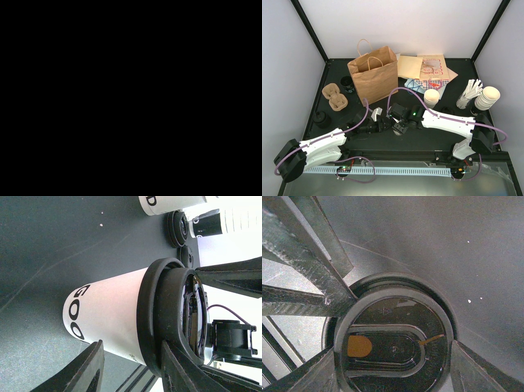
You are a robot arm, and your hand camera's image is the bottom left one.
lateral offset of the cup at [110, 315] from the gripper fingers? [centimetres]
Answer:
1.5 centimetres left
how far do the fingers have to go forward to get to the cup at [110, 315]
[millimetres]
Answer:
21 millimetres
